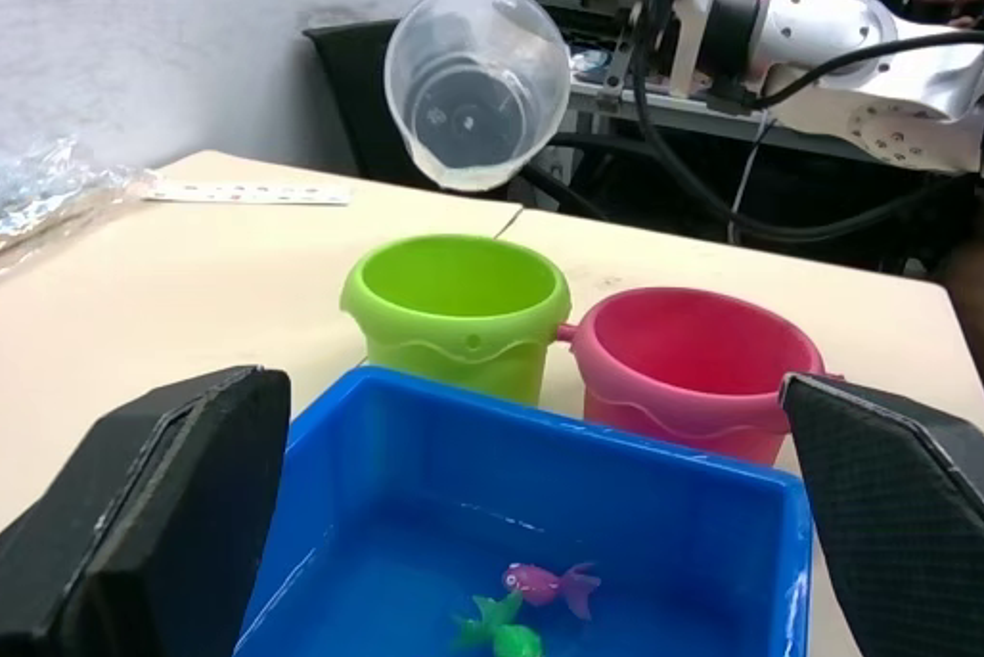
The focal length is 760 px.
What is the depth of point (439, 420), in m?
0.32
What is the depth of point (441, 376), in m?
0.36
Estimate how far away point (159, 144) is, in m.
0.79
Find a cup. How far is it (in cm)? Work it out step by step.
Position in the image: (479, 87)
Edge pixels: (407, 148), (544, 11)
Size in pixels = √((544 − 407)² + (148 − 11)²) = 194 px
Physical size ≈ 9.7 cm
Distance from the camera = focal length × physical size / size in pixels = 760 × 9.7 / 194 = 38.0 cm
